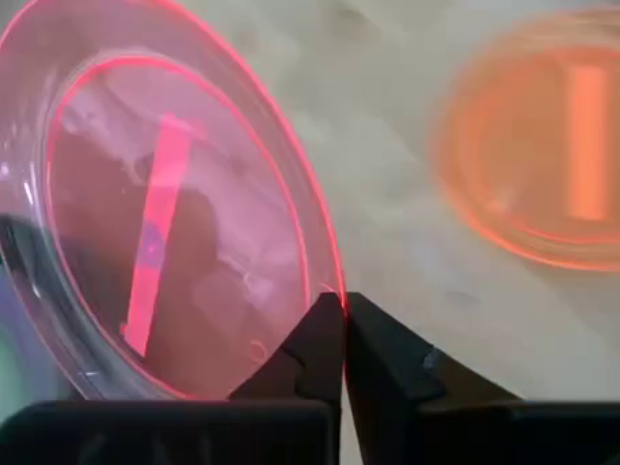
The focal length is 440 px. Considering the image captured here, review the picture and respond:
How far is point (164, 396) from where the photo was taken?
0.14 m

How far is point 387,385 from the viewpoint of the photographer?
6.9 centimetres

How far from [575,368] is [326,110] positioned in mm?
205

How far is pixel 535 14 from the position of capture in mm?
263

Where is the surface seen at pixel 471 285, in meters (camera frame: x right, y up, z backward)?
(0.087, -0.029, -0.239)

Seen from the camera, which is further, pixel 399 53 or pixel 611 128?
pixel 399 53

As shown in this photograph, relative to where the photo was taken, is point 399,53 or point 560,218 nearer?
point 560,218

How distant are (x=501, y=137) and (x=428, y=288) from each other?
95 millimetres

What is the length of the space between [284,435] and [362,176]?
0.810 ft

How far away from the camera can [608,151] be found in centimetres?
23.1

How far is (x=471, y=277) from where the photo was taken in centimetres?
24.0

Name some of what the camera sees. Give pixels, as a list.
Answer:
- pink plate (152, 218)

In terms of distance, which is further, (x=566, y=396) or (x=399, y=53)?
(x=399, y=53)

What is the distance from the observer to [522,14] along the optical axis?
0.872ft

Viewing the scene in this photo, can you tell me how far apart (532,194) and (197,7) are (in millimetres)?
294

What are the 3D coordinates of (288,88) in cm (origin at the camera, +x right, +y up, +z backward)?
(-1.6, 10.1, -30.8)

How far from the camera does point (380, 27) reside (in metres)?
0.30

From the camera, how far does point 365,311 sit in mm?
93
